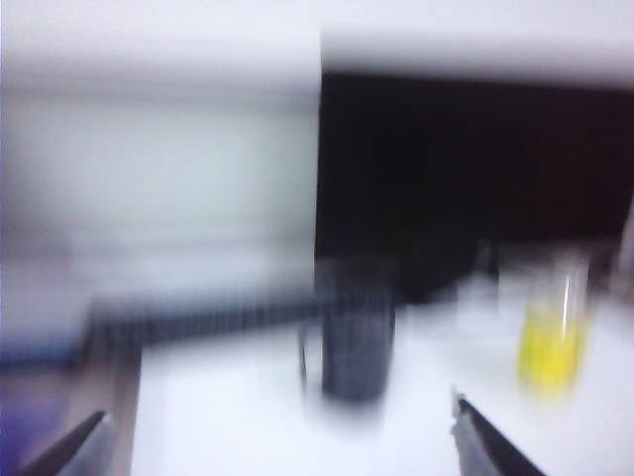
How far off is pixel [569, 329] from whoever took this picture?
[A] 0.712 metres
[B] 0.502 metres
[B]
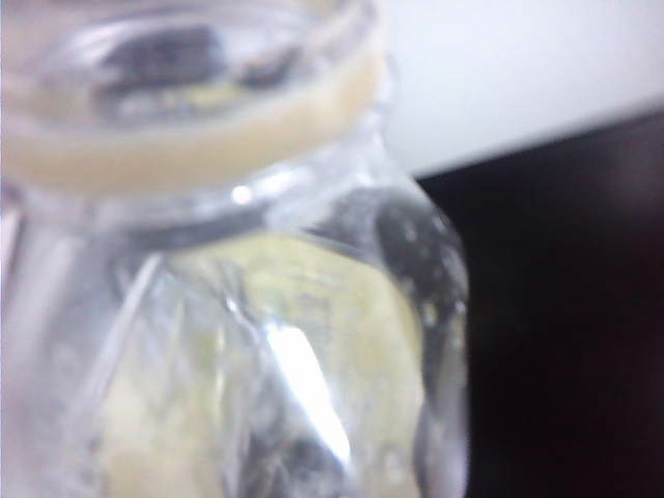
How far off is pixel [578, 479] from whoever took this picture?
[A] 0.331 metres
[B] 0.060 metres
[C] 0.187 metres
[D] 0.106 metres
[C]
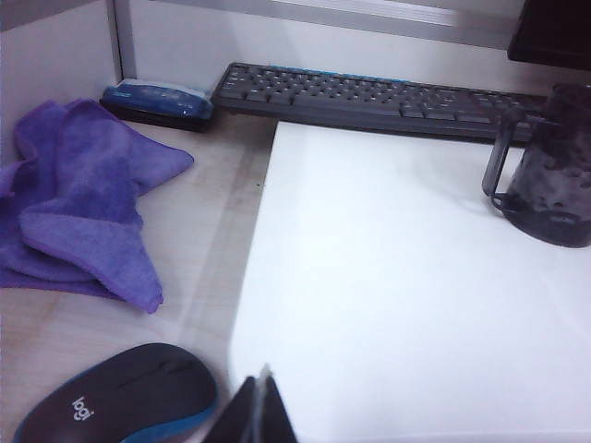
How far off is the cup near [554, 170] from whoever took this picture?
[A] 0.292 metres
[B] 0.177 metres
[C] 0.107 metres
[A]
